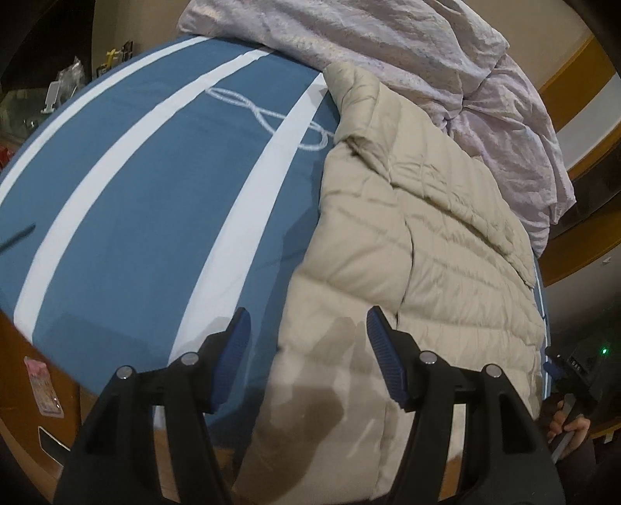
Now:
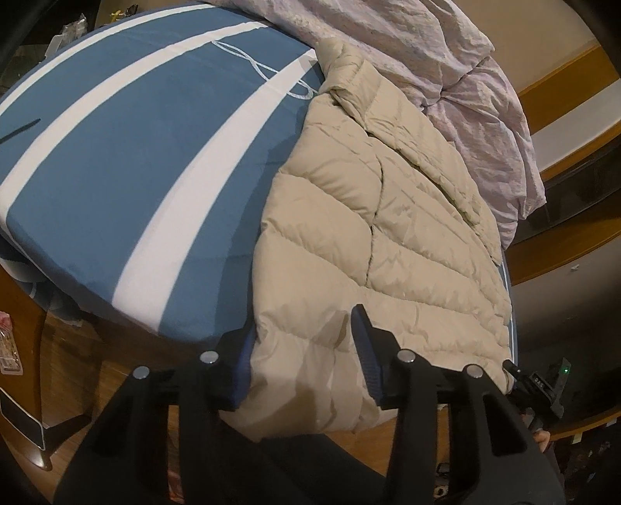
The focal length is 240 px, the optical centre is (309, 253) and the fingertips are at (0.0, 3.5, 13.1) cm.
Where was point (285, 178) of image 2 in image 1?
[303, 286]
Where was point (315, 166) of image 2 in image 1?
[336, 265]
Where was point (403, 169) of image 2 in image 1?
[433, 223]
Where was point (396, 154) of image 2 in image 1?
[425, 204]
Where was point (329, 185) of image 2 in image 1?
[354, 285]
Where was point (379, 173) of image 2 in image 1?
[408, 247]
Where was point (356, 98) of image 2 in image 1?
[377, 146]
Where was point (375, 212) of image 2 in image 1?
[402, 298]
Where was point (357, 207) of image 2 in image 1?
[384, 300]
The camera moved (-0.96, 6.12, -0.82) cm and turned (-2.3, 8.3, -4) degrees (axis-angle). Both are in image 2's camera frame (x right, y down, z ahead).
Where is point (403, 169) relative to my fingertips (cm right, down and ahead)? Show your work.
Match in image 1: (433, 223)
Lens distortion: too large to triangulate
Estimated depth ≈ 24.0 cm
Right of the camera ≈ 10.5 cm
Down from the camera ≈ -9.3 cm
Offset = (right, down, depth) - fingertips = (10.5, -9.3, 24.0) - (0.0, 3.5, 13.1) = (10.5, -12.8, 10.9) cm
Is that point where the fingertips would close? no
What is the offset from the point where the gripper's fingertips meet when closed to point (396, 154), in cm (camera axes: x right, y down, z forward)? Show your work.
Match in image 1: (425, 204)
Lens distortion: too large to triangulate
Estimated depth ≈ 24.7 cm
Right of the camera ≈ 10.1 cm
Down from the camera ≈ -11.5 cm
Offset = (right, down, depth) - fingertips = (10.1, -11.5, 24.7) - (0.0, 3.5, 13.1) = (10.1, -15.0, 11.6) cm
Is that point where the fingertips would close? no
